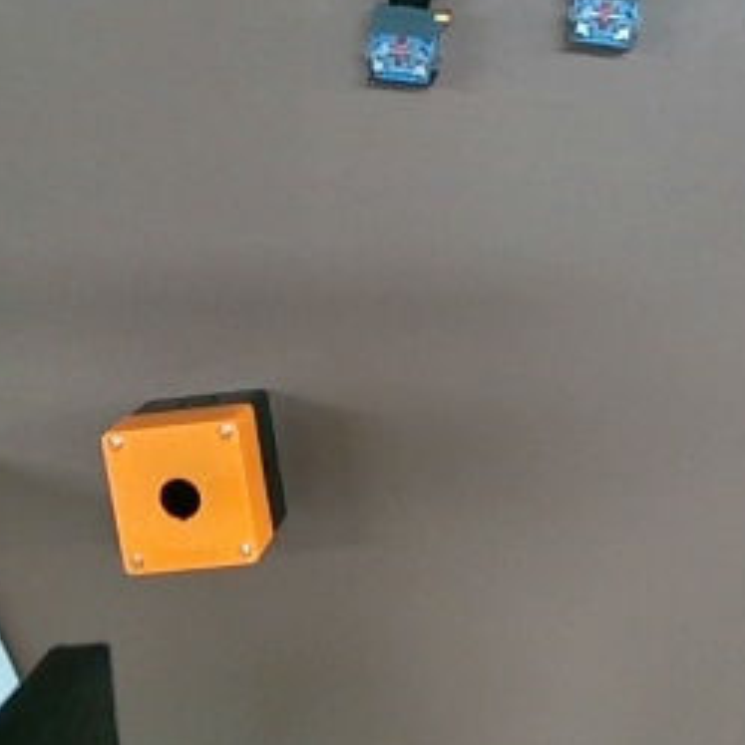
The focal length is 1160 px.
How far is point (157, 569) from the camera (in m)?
0.609
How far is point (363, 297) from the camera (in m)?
0.648
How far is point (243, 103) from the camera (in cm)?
63.5
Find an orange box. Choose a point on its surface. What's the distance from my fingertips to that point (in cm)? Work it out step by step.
Where the fingertips would meet: pixel (457, 659), depth ~ 16.4 cm
Orange box: pixel (198, 495), depth ~ 61.3 cm
Ahead = object depth - fingertip depth = 61.3 - 16.4 = 44.9 cm
Right of the fingertips ~ -16.7 cm
Down from the fingertips ~ 7.7 cm
Distance = sqrt(ahead**2 + right**2 + down**2) = sqrt(44.9**2 + (-16.7)**2 + 7.7**2) = 48.5 cm
